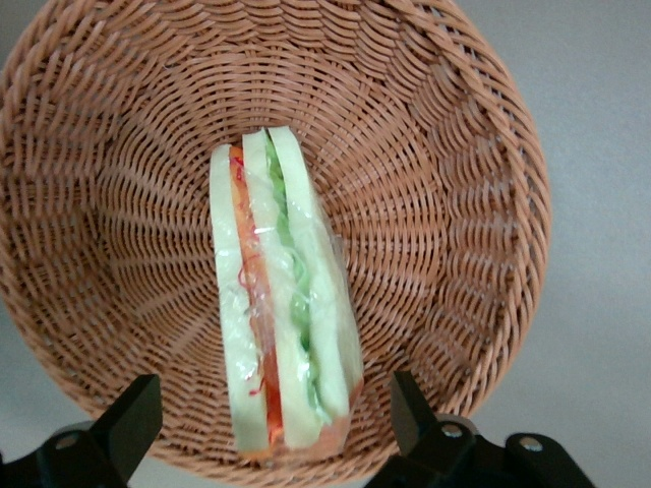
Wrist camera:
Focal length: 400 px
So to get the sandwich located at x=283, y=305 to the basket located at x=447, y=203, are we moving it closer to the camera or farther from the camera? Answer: farther
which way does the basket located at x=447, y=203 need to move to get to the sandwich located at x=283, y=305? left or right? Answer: left
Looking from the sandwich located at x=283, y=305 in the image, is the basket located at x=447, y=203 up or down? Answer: up
